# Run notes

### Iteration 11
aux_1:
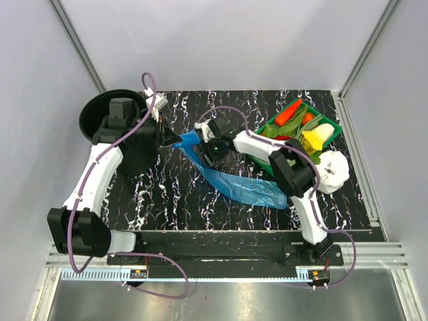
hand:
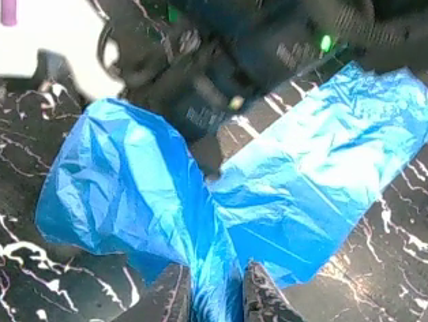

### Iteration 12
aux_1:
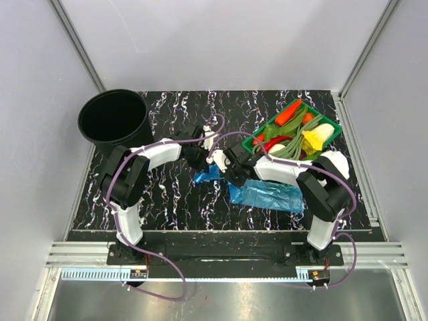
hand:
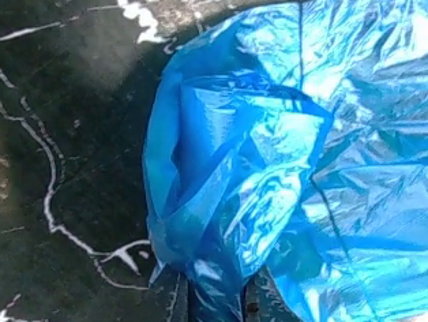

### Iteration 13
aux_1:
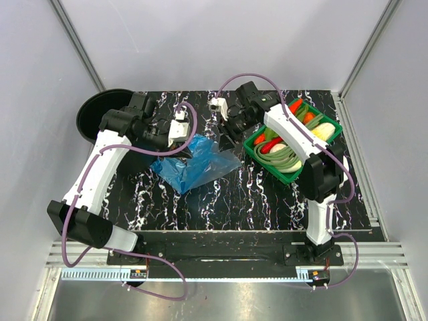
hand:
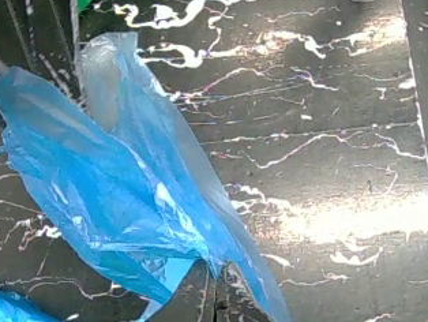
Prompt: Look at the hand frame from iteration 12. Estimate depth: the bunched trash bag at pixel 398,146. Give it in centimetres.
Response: 14.4

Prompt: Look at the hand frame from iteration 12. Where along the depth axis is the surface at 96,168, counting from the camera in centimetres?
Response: 13.9

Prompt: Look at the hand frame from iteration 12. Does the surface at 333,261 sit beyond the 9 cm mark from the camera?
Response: Yes

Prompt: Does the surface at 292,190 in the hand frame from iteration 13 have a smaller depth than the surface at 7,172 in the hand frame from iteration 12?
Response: No

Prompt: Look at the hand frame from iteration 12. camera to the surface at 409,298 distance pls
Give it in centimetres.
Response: 13.8

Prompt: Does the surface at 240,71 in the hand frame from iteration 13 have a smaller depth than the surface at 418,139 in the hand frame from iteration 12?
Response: No

